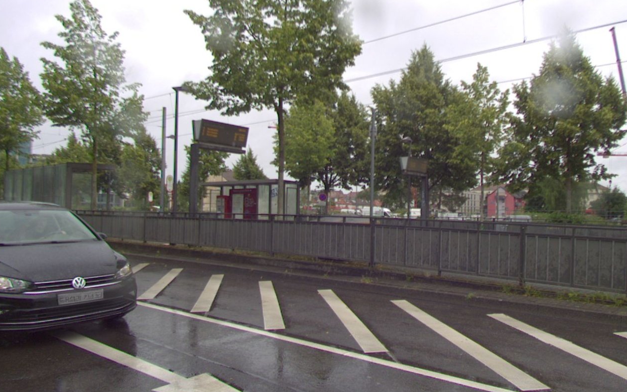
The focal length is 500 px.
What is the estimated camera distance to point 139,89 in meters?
18.8

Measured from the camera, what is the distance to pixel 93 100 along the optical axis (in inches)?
731

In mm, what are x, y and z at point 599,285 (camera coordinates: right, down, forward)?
(3951, 1195, 6647)

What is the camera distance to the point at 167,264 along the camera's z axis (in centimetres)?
1285

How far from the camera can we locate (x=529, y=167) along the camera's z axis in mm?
30904

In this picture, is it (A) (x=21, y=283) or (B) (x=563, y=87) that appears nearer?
(A) (x=21, y=283)

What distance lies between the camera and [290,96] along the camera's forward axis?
10852mm

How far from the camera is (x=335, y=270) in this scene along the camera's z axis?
972cm

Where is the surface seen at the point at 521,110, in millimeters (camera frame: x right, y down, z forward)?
(12645, -5017, 29542)

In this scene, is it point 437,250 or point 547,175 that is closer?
point 437,250

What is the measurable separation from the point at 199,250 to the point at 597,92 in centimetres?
2437

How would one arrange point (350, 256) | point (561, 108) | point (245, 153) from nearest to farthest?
point (350, 256), point (245, 153), point (561, 108)

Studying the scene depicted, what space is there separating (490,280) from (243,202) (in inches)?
962

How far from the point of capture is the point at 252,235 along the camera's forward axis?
1178 centimetres

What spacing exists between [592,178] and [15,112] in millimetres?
32969

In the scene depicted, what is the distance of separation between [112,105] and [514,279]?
15.6 meters

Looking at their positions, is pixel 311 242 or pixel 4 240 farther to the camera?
pixel 311 242

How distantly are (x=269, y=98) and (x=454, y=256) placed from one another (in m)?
5.14

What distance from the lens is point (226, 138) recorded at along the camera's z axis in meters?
14.5

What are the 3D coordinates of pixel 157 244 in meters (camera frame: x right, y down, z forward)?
(-4.67, 1.42, 15.18)

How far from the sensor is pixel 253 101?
11118 millimetres

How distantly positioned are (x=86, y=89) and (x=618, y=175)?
27.9m

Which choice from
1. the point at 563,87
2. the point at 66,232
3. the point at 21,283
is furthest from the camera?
the point at 563,87
